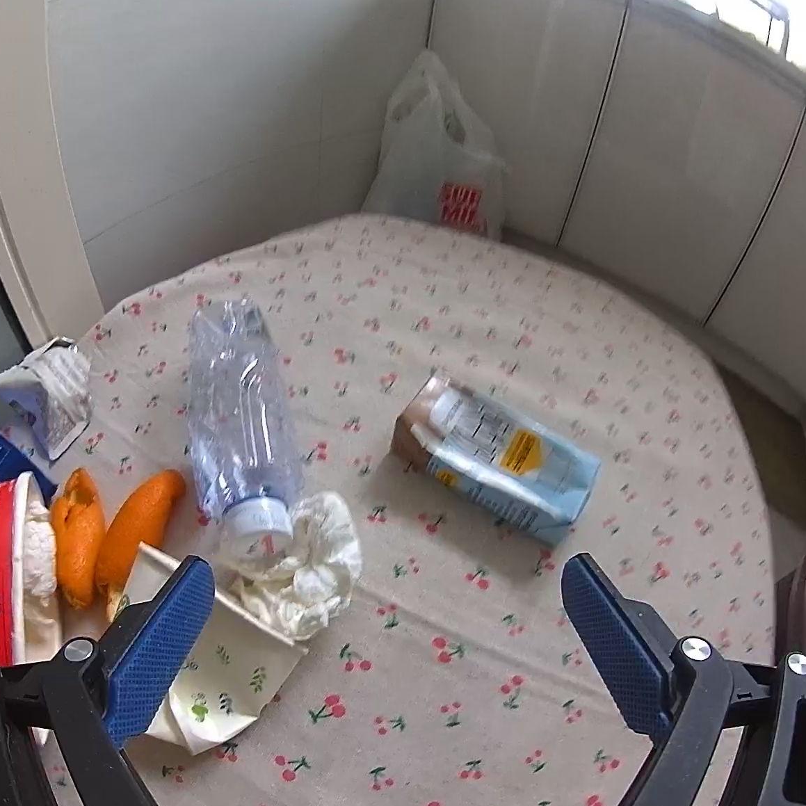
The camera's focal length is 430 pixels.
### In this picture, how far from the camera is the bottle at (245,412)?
21.6 cm

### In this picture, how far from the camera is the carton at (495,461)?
24.8 cm

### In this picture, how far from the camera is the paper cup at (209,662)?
15.8 cm

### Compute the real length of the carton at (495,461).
11.8 cm

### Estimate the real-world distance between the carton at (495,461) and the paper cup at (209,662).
18.8 cm

